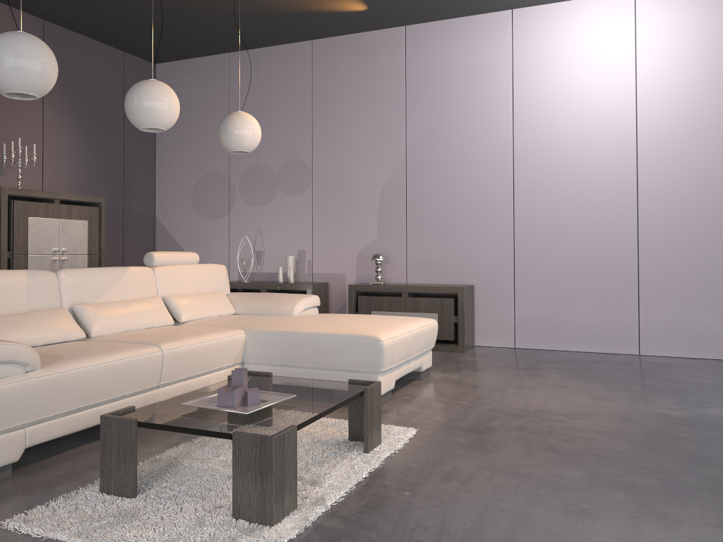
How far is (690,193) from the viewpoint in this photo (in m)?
4.98

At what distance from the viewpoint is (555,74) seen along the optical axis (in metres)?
5.40

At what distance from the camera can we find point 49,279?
129 inches

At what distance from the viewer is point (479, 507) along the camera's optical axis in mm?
2078

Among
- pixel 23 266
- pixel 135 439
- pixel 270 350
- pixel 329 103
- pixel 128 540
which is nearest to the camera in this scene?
pixel 128 540

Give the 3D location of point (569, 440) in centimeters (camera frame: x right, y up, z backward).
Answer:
(94, -90, -281)

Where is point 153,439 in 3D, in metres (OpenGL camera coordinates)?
(-0.95, -0.91, -2.85)

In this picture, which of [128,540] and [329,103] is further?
[329,103]

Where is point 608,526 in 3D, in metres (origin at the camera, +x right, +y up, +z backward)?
(0.76, -0.88, -1.93)

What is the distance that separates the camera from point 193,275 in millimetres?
4362

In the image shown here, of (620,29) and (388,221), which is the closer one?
(620,29)

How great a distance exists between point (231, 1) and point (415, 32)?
1709mm

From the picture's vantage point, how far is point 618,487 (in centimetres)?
225

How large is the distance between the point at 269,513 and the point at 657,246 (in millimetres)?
4207

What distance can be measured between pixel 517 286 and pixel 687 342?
1389 millimetres

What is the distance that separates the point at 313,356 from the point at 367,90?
10.9 feet

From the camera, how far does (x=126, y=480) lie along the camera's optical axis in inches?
84.0

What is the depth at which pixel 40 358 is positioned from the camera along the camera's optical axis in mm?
2639

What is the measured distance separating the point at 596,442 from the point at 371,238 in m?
3.52

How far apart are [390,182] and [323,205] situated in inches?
29.2

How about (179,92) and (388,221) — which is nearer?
(388,221)

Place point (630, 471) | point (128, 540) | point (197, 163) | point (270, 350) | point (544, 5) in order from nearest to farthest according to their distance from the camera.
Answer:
point (128, 540), point (630, 471), point (270, 350), point (544, 5), point (197, 163)

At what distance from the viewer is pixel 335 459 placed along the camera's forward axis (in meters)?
2.55
